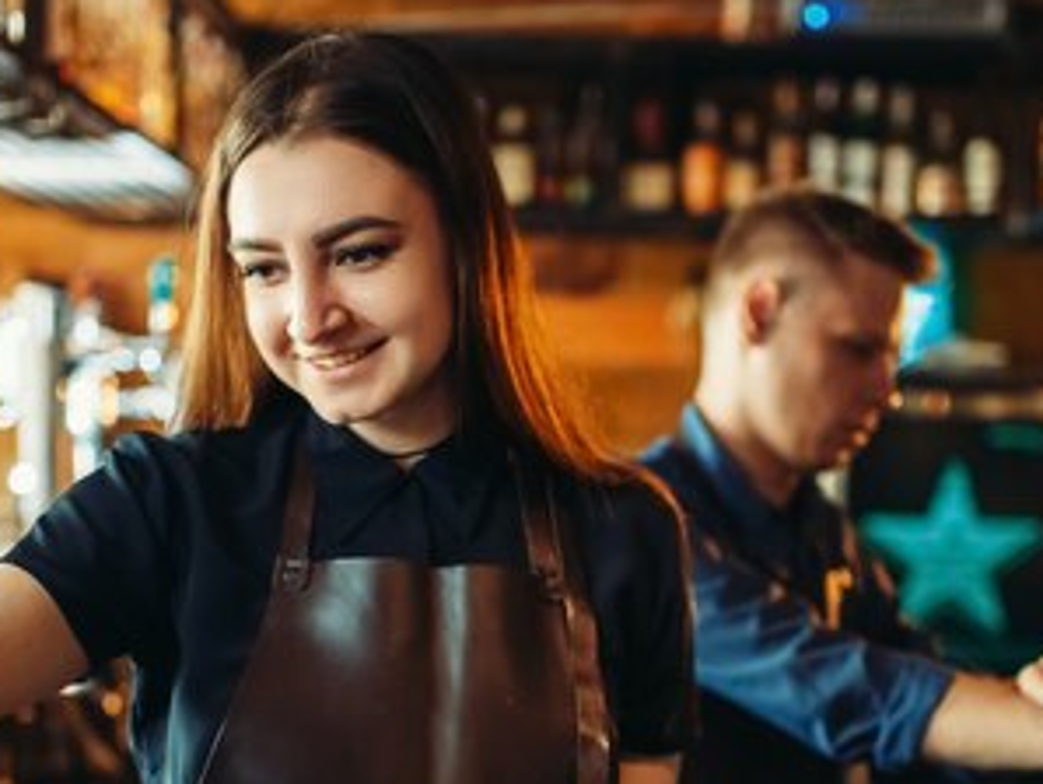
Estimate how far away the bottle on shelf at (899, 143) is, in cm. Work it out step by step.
Opposite edges: (906, 85), (893, 218)
Physical span ≈ 35.4 cm
Span in the image = √((906 - 893)² + (218 - 85)²) = 134 px
Focal length ≈ 2070 px
Distance from the camera = focal length × physical span / span in the image = 2070 × 35.4 / 134 = 546.9 cm
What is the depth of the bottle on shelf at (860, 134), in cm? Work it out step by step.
Opposite edges: (862, 78), (860, 202)
Physical span ≈ 33.0 cm
Span in the image = √((862 - 860)² + (202 - 78)²) = 124 px
Distance from the camera = focal length × physical span / span in the image = 2070 × 33.0 / 124 = 550.9 cm
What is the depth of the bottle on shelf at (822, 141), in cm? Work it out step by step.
Opposite edges: (825, 76), (825, 189)
Physical span ≈ 29.9 cm
Span in the image = 189 - 76 = 113 px
Distance from the camera = focal length × physical span / span in the image = 2070 × 29.9 / 113 = 547.7 cm
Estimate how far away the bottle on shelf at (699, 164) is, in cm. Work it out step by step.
Opposite edges: (702, 99), (701, 216)
Physical span ≈ 30.6 cm
Span in the image = √((702 - 701)² + (216 - 99)²) = 117 px
Distance from the camera = focal length × physical span / span in the image = 2070 × 30.6 / 117 = 541.4 cm
